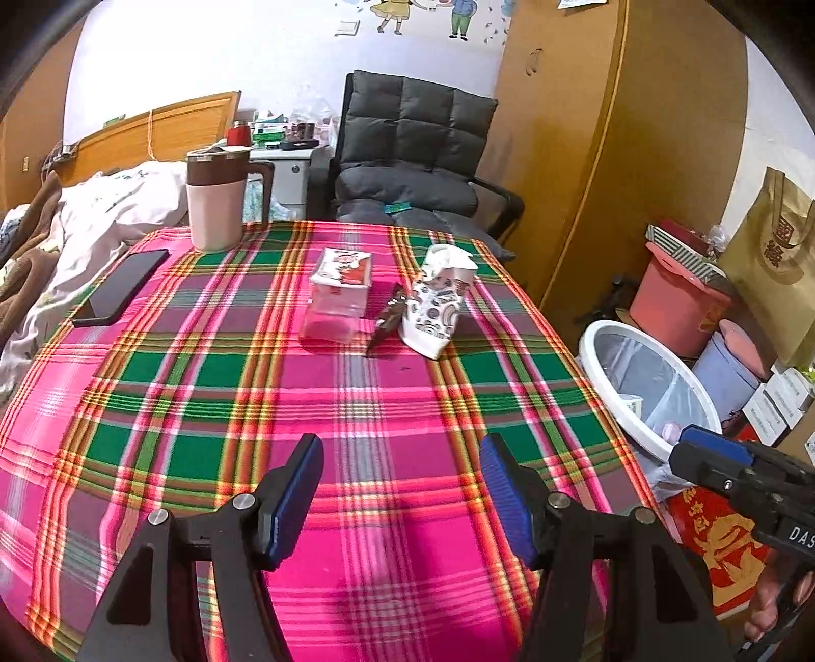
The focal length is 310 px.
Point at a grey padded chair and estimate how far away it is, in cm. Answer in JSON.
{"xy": [412, 167], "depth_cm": 79.1}
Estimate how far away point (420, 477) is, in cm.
17.3
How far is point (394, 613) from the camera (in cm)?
11.1
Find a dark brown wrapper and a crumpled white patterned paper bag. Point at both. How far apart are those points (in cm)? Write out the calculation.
Dark brown wrapper: pixel (388, 318), depth ≈ 25.7 cm
Crumpled white patterned paper bag: pixel (436, 305), depth ≈ 24.2 cm
Gap in the image plane ≈ 3.9 cm
Depth gap = 25.7 - 24.2 = 1.5 cm
Straight-line distance = √(gap in the image plane² + depth gap²) = √(3.9² + 1.5²) = 4.2 cm
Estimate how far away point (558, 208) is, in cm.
59.2
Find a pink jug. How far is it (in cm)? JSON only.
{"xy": [213, 203], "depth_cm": 29.4}
